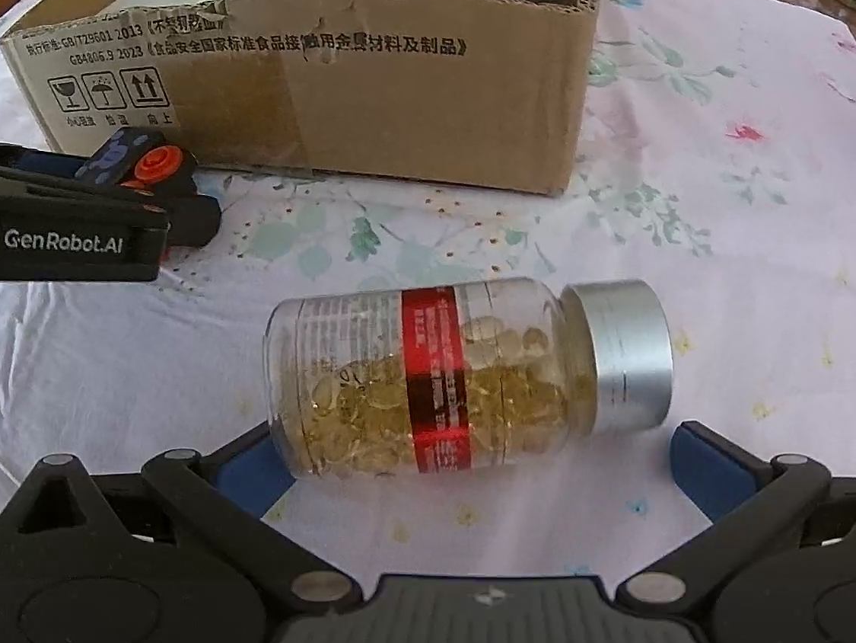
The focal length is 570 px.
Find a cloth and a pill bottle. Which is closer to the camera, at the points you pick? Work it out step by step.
Cloth: pixel (747, 175), depth ≈ 21.8 cm
Pill bottle: pixel (477, 375), depth ≈ 11.1 cm
Depths: 11.1 < 21.8
Closer to the camera: pill bottle
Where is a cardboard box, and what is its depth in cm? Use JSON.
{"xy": [363, 79], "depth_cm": 16.8}
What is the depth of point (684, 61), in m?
0.270
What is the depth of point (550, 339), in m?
0.119
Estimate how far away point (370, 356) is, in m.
0.109
